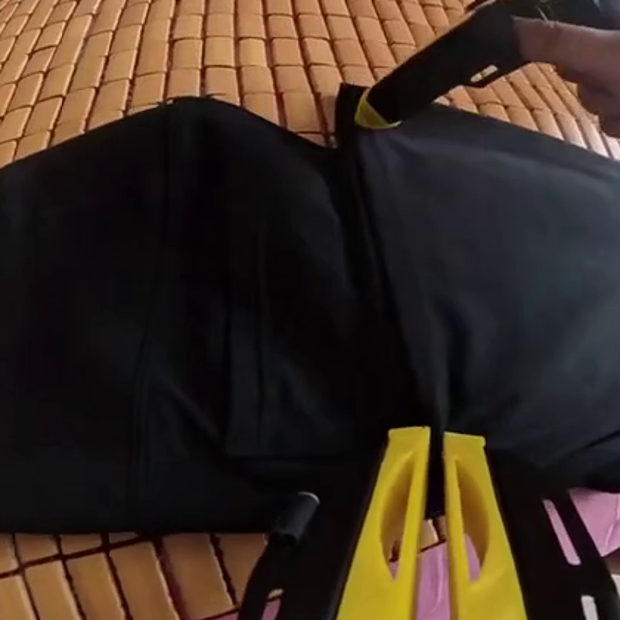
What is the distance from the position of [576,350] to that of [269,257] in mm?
167

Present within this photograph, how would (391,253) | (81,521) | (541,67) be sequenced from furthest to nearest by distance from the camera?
1. (541,67)
2. (391,253)
3. (81,521)

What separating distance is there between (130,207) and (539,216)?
0.737ft

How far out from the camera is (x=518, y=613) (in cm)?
5.1

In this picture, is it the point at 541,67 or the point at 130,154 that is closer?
the point at 130,154

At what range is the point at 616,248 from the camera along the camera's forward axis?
232 mm

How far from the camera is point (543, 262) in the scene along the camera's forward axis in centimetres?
21.5

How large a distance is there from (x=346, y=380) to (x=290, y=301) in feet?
0.146

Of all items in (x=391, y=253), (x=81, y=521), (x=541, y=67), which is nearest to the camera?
(x=81, y=521)

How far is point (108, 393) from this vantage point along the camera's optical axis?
175 mm

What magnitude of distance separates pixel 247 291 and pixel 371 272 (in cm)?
5.8

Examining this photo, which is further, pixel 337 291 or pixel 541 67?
pixel 541 67

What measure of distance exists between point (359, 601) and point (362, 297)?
15.0cm

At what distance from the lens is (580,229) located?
0.231m

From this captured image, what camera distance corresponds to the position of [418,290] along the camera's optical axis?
0.197 metres

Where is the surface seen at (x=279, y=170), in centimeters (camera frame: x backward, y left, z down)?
(-21.2, 1.8, -7.0)

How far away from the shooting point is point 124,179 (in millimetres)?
204

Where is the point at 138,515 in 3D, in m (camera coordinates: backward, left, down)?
(-0.159, 0.078, 0.080)

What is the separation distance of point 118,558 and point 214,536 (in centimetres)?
4.9

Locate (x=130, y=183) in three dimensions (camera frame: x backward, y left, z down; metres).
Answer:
(-0.204, 0.091, -0.065)

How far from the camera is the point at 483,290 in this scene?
0.202 m

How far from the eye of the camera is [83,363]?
180 mm

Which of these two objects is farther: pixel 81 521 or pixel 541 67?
pixel 541 67
